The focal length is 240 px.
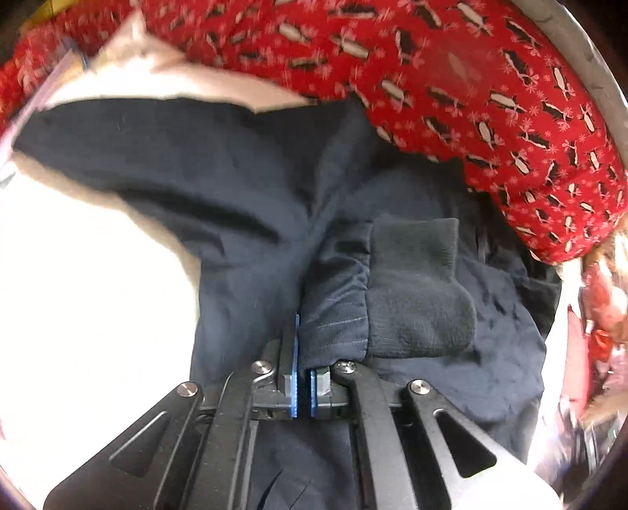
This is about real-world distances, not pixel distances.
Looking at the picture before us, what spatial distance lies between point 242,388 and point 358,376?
0.134 ft

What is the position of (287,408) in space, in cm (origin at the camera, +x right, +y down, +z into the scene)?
(-0.7, 4.9, 7.1)

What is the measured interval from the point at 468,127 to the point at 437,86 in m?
0.076

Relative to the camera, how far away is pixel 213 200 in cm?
14.8

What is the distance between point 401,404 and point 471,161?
0.374 m

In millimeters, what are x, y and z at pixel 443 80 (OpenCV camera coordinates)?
(173, -232, 204)

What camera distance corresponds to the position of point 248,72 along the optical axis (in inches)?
11.04

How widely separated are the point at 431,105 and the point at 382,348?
1.046ft

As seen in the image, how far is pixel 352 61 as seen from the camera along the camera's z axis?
233 mm

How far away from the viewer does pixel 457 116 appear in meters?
0.240

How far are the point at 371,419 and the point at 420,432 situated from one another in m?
0.017

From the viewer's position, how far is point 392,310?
0.119 m

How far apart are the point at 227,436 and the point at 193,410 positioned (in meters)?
0.018

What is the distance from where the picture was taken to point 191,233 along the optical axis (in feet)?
0.495

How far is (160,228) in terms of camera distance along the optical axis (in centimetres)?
16.1

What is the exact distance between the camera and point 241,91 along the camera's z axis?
10.25 inches

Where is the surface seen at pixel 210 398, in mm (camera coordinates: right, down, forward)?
(-34, 48, 70)

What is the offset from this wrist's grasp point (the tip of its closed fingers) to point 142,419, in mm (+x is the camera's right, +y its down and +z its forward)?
(-52, 15, -80)

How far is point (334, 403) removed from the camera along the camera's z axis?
7.3 cm
